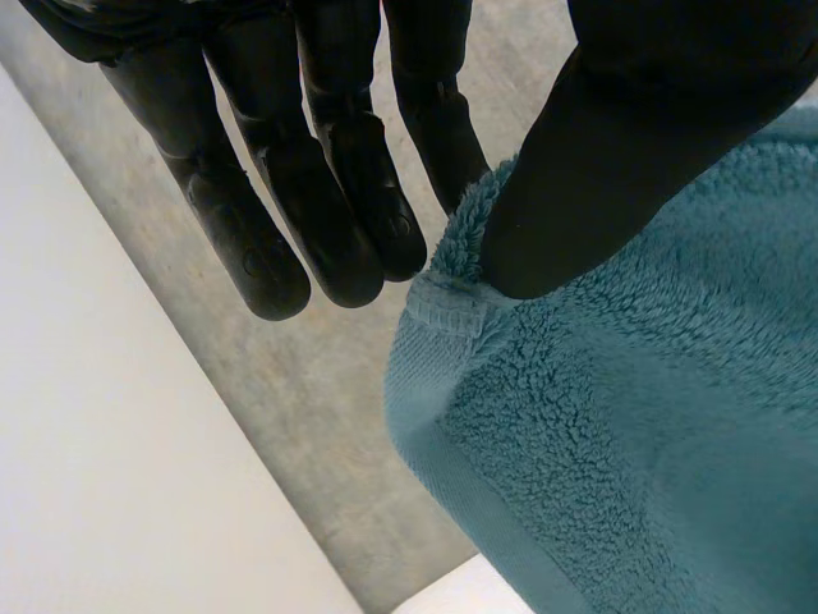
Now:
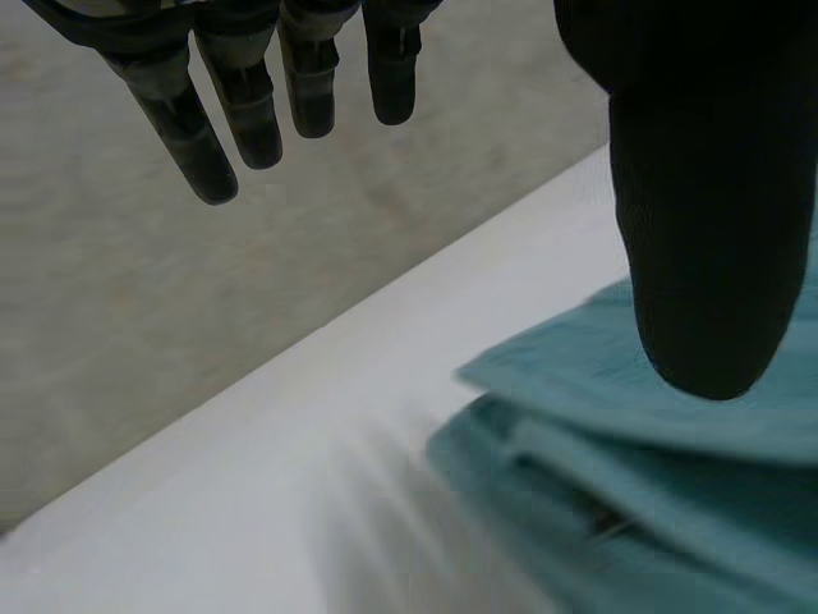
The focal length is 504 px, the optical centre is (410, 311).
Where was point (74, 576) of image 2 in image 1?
out of view
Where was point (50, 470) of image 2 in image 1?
[357, 568]
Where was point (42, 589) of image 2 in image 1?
out of view
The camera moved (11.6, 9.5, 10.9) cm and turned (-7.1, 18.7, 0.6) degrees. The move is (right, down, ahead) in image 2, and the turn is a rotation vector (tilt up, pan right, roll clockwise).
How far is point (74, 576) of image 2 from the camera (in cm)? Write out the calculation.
Same point in image 1: out of view, so can't triangulate
Depth by eye ≈ 43.7 cm
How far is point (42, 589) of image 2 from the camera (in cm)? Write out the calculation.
Same point in image 1: out of view, so can't triangulate
Depth by eye ≈ 45.0 cm
